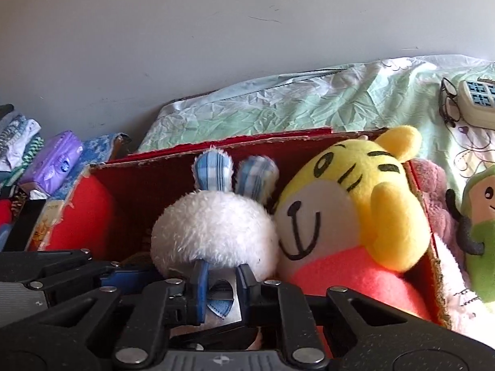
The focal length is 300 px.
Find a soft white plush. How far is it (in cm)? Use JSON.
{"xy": [227, 230], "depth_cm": 14.8}
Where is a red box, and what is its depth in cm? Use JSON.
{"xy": [113, 207], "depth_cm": 32.0}
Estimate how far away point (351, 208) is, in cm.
14.9
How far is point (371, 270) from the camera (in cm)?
13.1
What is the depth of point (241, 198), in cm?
17.5
